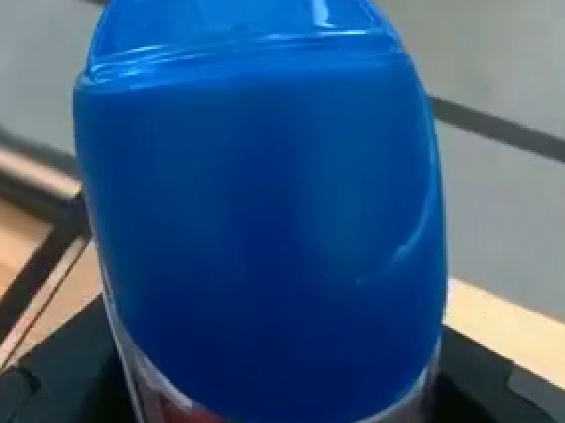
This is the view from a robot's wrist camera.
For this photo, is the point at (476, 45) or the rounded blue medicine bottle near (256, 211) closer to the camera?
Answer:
rounded blue medicine bottle near (256, 211)
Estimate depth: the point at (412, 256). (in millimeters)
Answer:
73
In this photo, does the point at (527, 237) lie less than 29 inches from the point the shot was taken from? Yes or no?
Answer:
no
